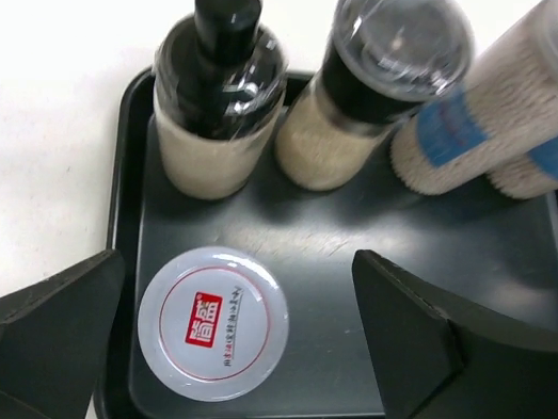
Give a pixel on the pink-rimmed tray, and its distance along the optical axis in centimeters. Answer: Pink-rimmed tray not visible.
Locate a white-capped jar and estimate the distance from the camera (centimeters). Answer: (212, 323), 16.7 centimeters
